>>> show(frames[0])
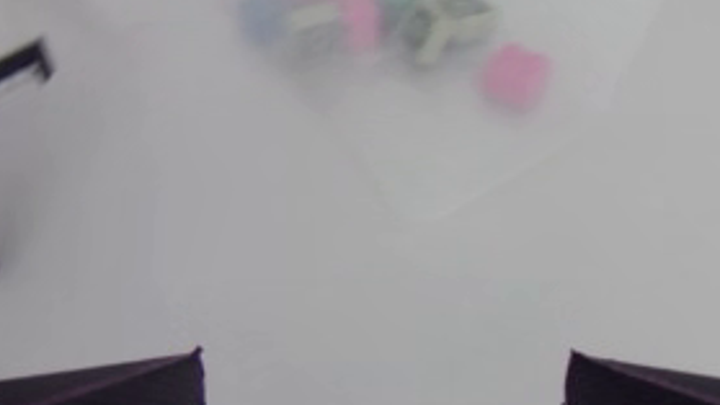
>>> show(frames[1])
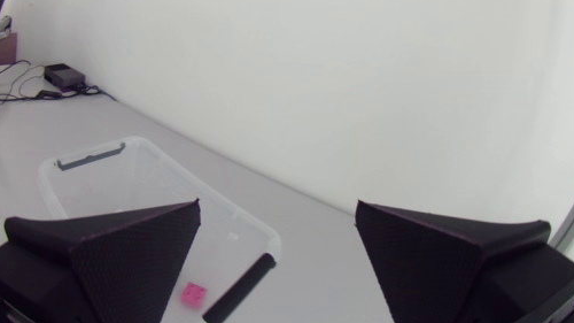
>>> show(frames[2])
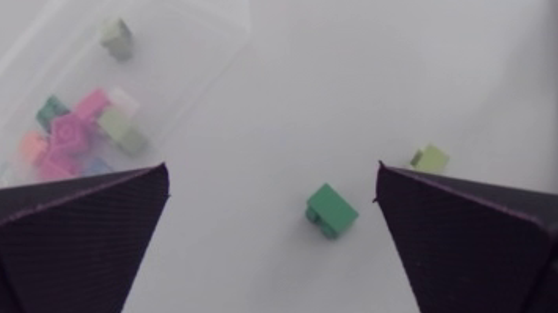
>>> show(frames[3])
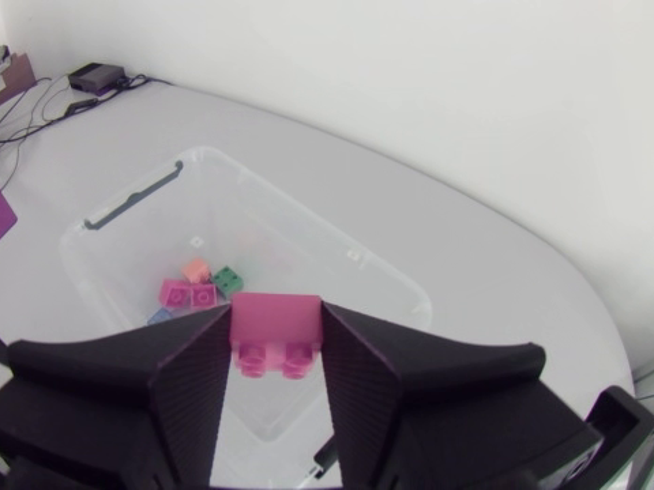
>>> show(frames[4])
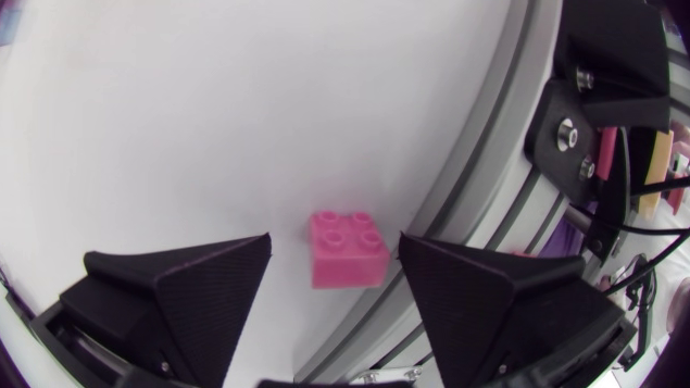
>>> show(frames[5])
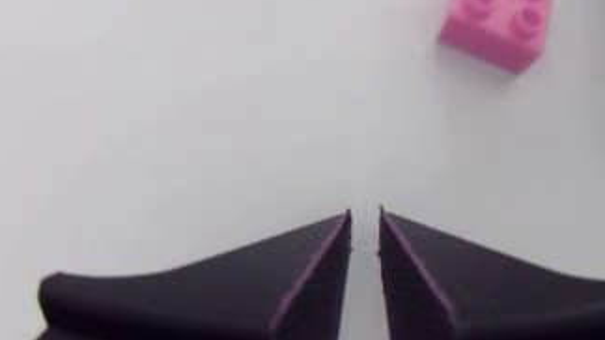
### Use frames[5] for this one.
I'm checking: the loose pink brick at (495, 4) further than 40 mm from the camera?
yes

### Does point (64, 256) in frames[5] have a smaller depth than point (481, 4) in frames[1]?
yes

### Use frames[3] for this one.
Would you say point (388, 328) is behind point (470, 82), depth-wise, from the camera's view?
no

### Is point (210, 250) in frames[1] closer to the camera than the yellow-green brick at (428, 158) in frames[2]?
no

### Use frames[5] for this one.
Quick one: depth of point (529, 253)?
118 mm

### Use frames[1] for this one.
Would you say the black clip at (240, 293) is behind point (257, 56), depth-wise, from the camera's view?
no

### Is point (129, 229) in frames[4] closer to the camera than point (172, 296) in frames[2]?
yes

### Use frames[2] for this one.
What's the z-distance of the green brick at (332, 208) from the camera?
231 mm

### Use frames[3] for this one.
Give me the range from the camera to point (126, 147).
536 mm

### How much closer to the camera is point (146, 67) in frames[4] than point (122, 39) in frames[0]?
334 mm

